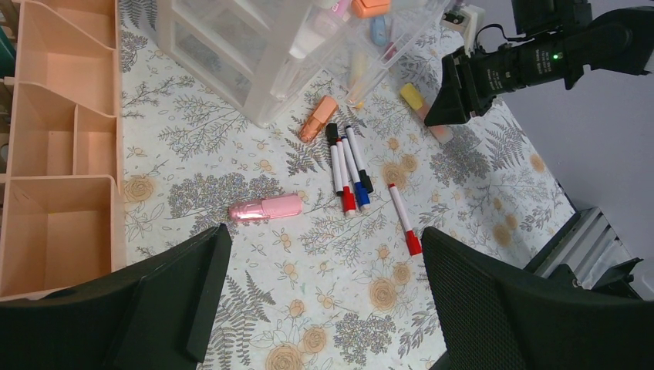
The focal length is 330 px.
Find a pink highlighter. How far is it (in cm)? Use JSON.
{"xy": [260, 210], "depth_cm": 37.9}
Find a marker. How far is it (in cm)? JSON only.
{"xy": [412, 239], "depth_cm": 46.0}
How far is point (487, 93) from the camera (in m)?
0.464
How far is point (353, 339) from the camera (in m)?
0.386
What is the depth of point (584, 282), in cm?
59.8
